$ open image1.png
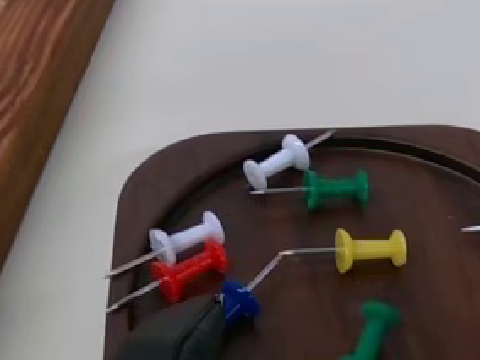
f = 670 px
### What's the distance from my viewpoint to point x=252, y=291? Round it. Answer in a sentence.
Point x=252, y=291 has a depth from the camera of 5 inches.

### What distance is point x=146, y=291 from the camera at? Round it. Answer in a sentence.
In camera coordinates, point x=146, y=291 has a depth of 5 inches.

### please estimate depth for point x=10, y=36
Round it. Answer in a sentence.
In camera coordinates, point x=10, y=36 has a depth of 7 inches.

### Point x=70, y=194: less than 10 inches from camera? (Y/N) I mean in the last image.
Y

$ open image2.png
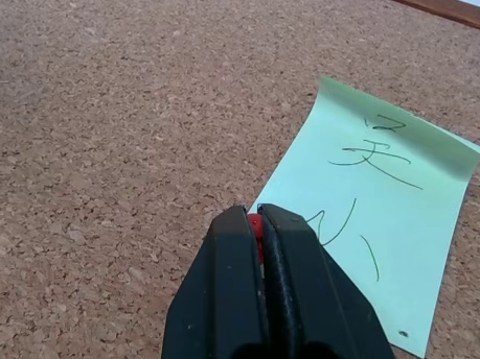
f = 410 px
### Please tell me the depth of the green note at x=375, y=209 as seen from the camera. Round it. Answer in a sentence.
Along the camera's viewing axis, the green note at x=375, y=209 is 5 inches out.

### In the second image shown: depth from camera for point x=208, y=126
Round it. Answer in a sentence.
Point x=208, y=126 appears at a camera distance of 5 inches.

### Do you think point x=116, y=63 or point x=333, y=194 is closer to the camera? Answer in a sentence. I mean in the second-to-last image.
Comparing how far point x=116, y=63 and point x=333, y=194 are from the camera, the nearer is point x=333, y=194.

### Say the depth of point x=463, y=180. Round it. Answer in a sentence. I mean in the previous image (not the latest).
From where the picture was taken, point x=463, y=180 is about 6 inches away.

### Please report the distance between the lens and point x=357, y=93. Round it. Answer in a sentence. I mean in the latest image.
Seen from the camera, point x=357, y=93 lies at a depth of 6 inches.

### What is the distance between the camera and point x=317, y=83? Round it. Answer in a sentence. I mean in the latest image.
The camera is separated from point x=317, y=83 by 6 inches.

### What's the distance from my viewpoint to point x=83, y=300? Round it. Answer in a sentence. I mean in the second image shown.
Point x=83, y=300 is at a depth of 4 inches.

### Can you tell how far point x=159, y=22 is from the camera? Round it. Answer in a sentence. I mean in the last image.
Point x=159, y=22 appears at a camera distance of 7 inches.

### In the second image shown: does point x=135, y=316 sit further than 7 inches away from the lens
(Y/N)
N

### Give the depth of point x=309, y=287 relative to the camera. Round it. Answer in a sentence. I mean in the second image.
Measured from the camera, point x=309, y=287 is 3 inches away.

